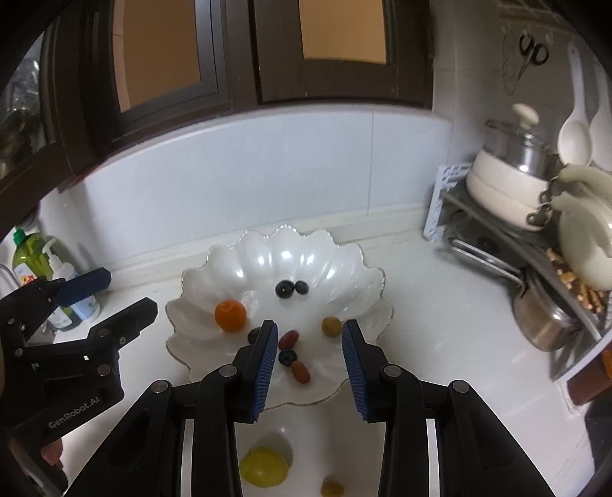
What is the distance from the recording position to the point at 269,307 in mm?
332

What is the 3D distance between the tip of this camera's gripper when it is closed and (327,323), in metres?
0.161

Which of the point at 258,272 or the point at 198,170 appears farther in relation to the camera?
the point at 258,272

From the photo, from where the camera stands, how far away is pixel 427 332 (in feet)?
0.955

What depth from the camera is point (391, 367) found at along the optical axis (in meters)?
0.076

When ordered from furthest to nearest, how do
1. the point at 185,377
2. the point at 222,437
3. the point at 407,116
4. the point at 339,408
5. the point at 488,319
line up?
the point at 407,116, the point at 488,319, the point at 185,377, the point at 339,408, the point at 222,437

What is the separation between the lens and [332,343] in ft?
0.923

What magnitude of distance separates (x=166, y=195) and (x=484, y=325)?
539mm

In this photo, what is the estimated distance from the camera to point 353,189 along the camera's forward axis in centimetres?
39.6

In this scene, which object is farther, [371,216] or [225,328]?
[371,216]

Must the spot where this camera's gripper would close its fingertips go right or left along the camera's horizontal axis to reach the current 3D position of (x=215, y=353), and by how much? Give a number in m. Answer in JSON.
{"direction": "left", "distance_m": 0.120}

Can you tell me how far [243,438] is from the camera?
0.200m

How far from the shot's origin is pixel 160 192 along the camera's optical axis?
30.9cm

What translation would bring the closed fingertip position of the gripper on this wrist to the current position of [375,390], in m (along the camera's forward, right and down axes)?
(-0.059, 0.021, 0.007)

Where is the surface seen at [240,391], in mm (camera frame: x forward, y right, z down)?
(69, -23, 44)

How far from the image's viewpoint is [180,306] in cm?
27.7

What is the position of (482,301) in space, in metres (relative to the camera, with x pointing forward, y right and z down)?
(0.317, 0.292, 0.066)

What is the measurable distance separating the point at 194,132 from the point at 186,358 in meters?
0.299

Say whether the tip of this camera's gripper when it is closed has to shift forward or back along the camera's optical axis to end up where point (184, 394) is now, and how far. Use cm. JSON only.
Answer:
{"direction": "back", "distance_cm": 6.4}

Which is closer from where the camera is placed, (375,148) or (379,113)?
(379,113)

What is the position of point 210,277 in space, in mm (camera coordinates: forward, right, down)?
(334, -150, 22)

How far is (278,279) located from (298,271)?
35 millimetres

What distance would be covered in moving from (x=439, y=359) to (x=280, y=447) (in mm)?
223

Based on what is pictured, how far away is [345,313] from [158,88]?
0.536 m

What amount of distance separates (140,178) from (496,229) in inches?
21.34

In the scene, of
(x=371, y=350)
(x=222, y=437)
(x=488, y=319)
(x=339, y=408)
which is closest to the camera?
(x=222, y=437)

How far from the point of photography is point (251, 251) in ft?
1.205
